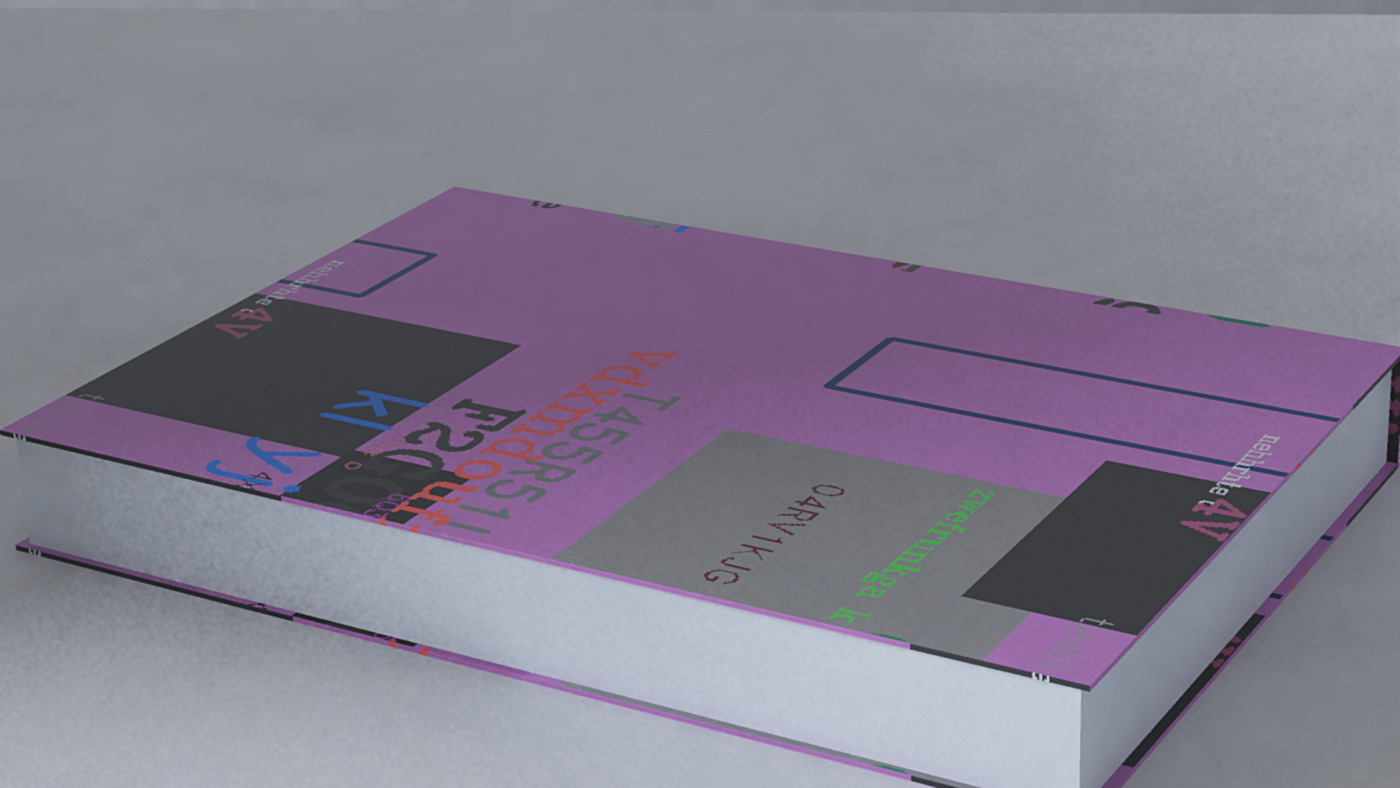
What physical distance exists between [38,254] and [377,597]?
20.6 centimetres

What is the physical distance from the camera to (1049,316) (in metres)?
0.55

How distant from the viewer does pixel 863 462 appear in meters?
0.50

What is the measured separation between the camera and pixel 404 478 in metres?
0.50

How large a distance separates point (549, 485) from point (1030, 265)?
0.18 meters

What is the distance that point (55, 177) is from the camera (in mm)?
715

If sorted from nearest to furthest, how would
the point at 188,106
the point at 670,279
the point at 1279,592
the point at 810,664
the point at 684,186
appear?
1. the point at 810,664
2. the point at 1279,592
3. the point at 670,279
4. the point at 684,186
5. the point at 188,106

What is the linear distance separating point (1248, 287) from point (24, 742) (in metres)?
0.28

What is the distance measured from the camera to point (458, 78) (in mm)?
775

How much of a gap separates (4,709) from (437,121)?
0.955 ft

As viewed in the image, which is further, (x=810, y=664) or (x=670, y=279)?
(x=670, y=279)

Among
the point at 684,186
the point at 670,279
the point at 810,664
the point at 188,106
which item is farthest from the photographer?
the point at 188,106

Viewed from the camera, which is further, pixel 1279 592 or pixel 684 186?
pixel 684 186

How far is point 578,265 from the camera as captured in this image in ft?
1.92

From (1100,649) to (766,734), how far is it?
0.06 metres

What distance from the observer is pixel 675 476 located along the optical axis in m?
0.50

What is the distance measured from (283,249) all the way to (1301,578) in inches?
10.03

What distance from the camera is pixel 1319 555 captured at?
51.1 centimetres

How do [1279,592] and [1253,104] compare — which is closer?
[1279,592]

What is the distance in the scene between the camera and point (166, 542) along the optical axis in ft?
1.69

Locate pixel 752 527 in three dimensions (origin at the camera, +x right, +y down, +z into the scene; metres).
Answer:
(0.008, 0.021, 0.478)

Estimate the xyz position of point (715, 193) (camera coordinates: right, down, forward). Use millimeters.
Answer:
(3, -45, 689)

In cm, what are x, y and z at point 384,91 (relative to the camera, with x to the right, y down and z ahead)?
(-7.9, -7.5, 76.7)
